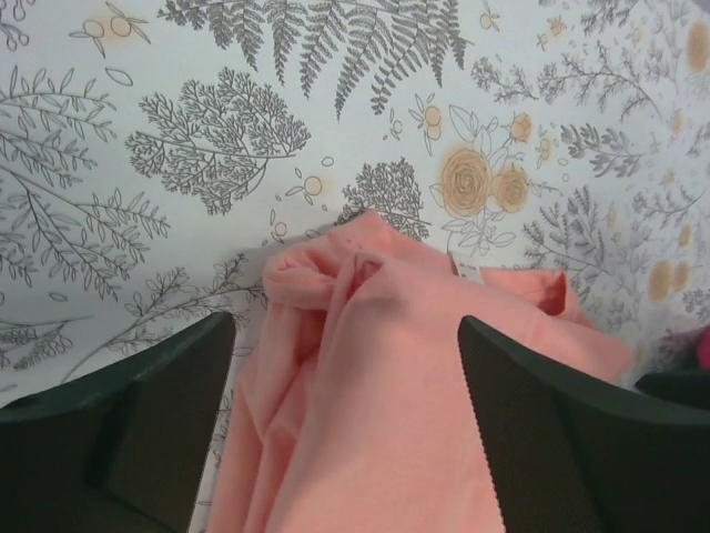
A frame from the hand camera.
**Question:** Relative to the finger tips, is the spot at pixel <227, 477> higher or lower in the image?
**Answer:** lower

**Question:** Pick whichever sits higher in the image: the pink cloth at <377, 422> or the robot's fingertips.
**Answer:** the robot's fingertips

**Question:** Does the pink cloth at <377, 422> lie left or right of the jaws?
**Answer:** right

